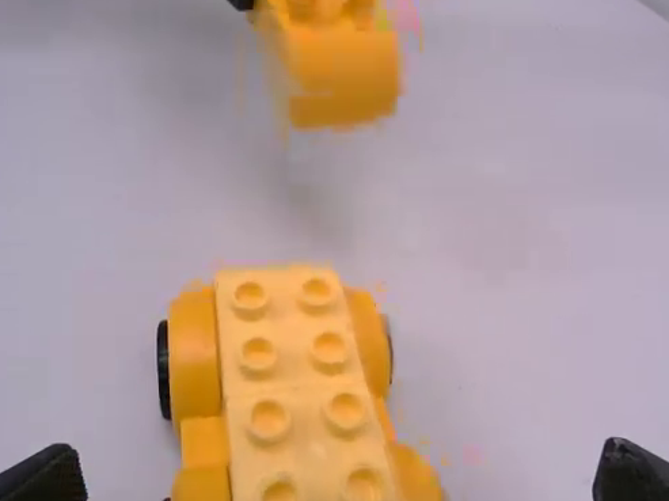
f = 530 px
> camera to the car at (x=292, y=421) distance pls
4 inches
> Let me check the distance from the car at (x=292, y=421) to point (x=434, y=140).
8 inches
> Does point (x=571, y=106) or point (x=326, y=394) sit farther from the camera?
Point (x=571, y=106)
